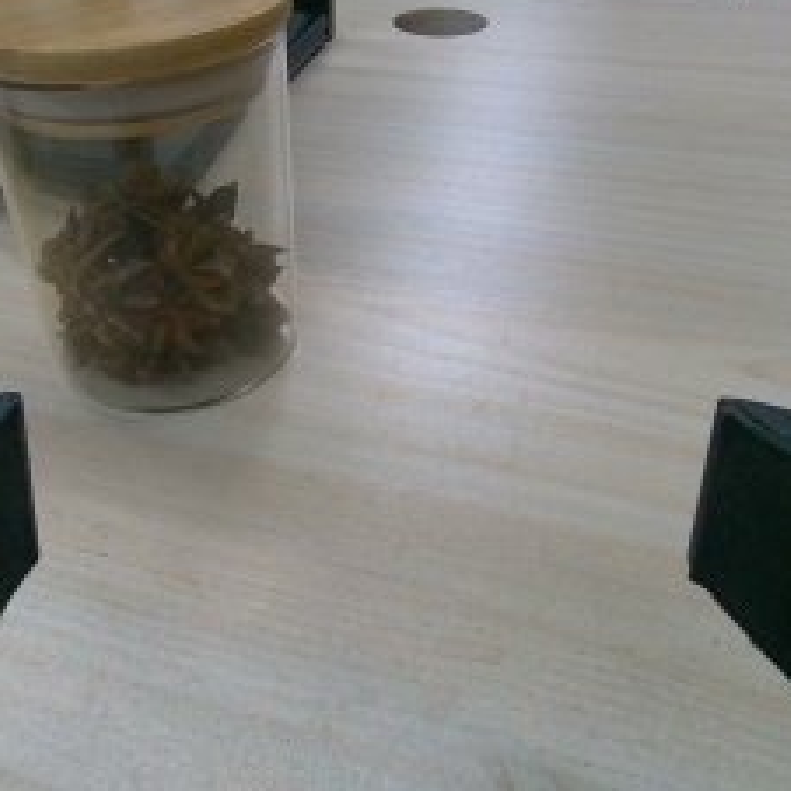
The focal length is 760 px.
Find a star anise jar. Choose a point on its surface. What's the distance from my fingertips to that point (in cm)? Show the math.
Where the fingertips would meet: pixel (349, 419), depth ~ 11.2 cm
Star anise jar: pixel (145, 194), depth ~ 14.8 cm
Forward = object depth - fingertip depth = 14.8 - 11.2 = 3.6 cm
Right of the fingertips ~ -3.7 cm
Down from the fingertips ~ -4.2 cm
Distance = sqrt(forward**2 + right**2 + down**2) = sqrt(3.6**2 + (-3.7)**2 + (-4.2)**2) = 6.7 cm
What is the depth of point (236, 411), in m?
0.183
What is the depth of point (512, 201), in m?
0.254
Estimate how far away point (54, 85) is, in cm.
13.1
